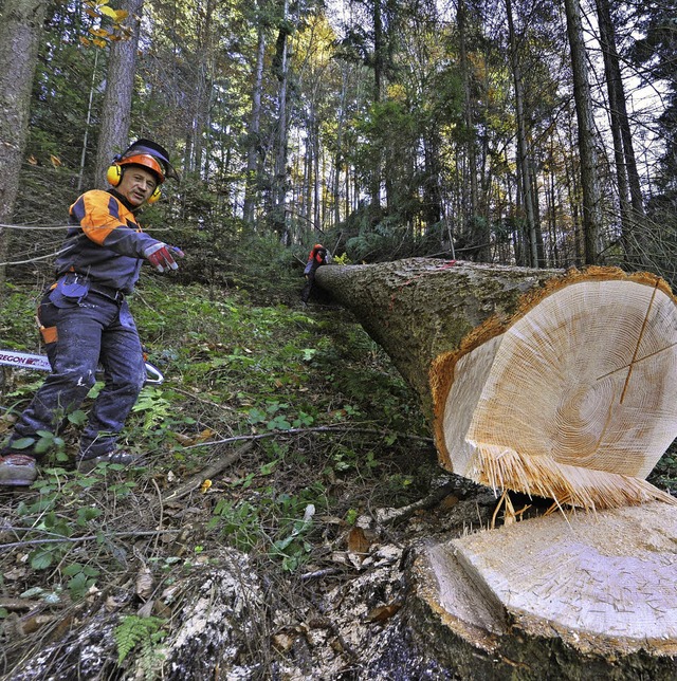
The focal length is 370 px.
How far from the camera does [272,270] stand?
7.84 metres

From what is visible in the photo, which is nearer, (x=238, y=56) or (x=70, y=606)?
(x=70, y=606)

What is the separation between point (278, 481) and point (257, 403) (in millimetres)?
987

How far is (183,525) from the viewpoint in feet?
6.32

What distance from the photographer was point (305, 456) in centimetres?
258

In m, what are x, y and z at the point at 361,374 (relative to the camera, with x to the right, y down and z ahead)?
(0.23, 0.35, 3.78)

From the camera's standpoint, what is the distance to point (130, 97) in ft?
19.7

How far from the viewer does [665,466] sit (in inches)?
101

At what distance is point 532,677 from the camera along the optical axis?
101 centimetres

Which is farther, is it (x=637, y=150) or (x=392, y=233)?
(x=392, y=233)

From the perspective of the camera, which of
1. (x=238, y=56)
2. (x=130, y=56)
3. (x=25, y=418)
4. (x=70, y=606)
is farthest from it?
(x=238, y=56)

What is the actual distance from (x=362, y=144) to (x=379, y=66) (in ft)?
21.9

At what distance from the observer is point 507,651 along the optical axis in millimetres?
1028

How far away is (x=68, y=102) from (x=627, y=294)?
805cm

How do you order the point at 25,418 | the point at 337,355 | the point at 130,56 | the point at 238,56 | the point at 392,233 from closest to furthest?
1. the point at 25,418
2. the point at 337,355
3. the point at 130,56
4. the point at 392,233
5. the point at 238,56

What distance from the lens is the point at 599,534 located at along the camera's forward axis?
1.31 meters

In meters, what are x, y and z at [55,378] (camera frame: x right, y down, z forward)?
(-1.75, 0.23, 2.27)

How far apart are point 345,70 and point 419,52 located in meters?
12.7

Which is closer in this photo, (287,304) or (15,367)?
(15,367)

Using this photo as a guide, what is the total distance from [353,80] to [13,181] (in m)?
26.1

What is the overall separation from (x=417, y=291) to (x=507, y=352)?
1.19 m

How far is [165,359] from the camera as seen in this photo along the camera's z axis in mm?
3768

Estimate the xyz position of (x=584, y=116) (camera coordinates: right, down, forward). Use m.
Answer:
(2.91, -2.65, 4.35)
